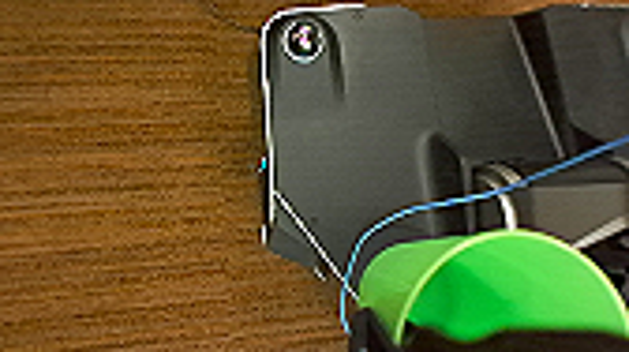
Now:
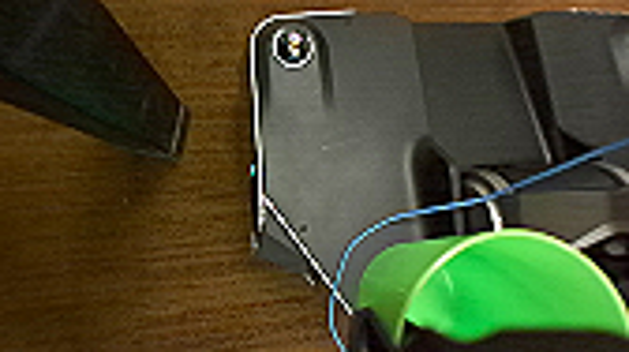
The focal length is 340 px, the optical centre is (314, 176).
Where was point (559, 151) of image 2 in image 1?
[571, 144]
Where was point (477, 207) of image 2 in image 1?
[490, 200]
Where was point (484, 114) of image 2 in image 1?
[495, 108]
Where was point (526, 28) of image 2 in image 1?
[536, 21]
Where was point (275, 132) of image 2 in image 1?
[286, 128]
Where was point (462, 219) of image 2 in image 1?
[473, 211]
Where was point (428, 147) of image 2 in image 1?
[440, 143]
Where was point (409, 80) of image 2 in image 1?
[420, 75]
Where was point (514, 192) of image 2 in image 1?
[527, 185]
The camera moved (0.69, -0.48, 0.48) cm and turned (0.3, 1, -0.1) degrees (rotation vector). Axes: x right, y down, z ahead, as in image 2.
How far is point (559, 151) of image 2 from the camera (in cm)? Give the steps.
In image 1: (571, 144)
Lens distortion: small
Corrected for the turn = (571, 144) rotated by (-0.3, -1, 0.1) degrees = (562, 147)
Disparity in y = 147 - 151 = -4 px, too small to triangulate
Depth by eye ≈ 47.4 cm
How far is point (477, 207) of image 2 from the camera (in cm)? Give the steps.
In image 1: (490, 200)
Lens distortion: small
Corrected for the turn = (490, 200) rotated by (-0.3, -1, 0.1) degrees = (483, 202)
Disparity in x = 483 - 477 = 6 px, too small to triangulate
Depth by eye ≈ 36.9 cm
